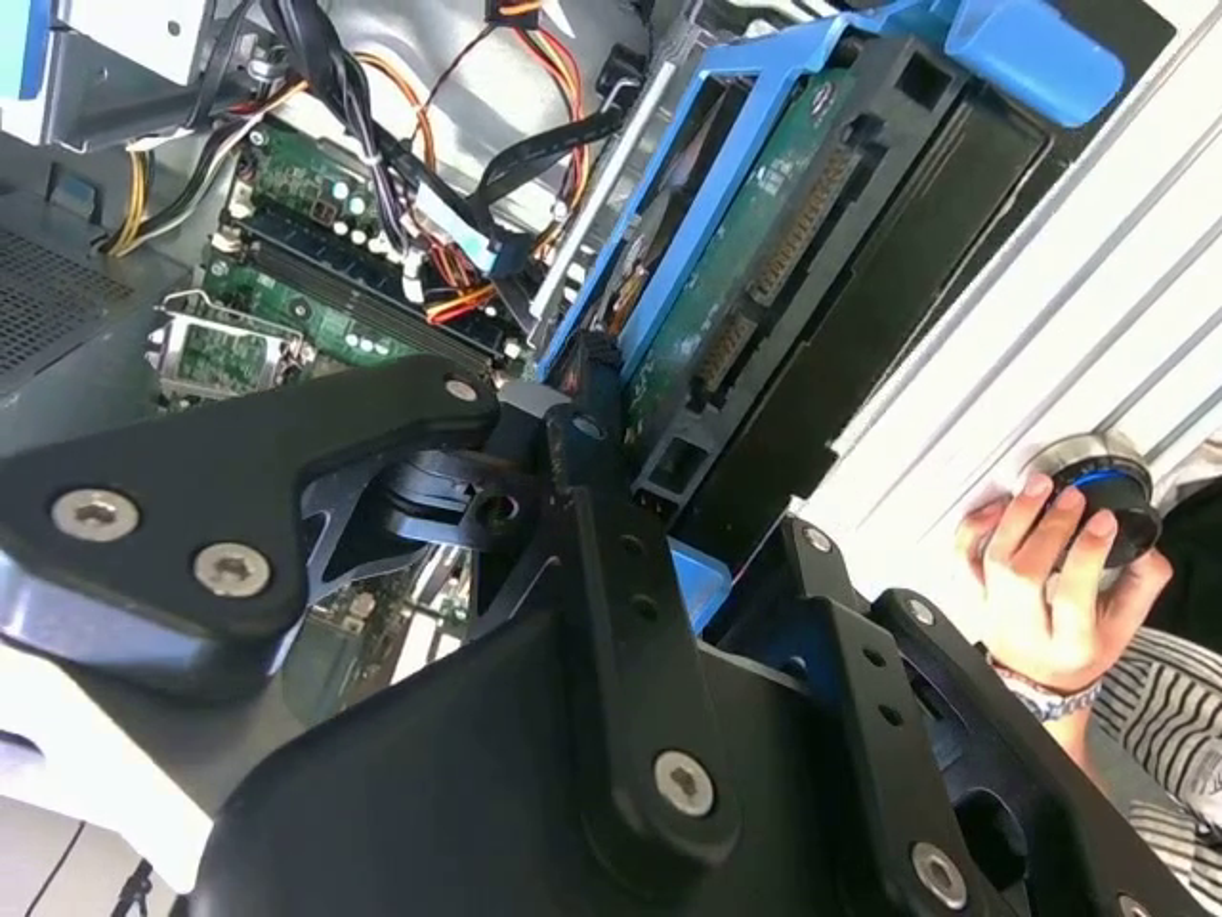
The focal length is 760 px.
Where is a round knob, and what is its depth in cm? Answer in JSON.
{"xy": [1100, 467], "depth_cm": 42.3}
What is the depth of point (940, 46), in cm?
9.2
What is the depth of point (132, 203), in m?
0.345
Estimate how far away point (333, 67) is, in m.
0.271
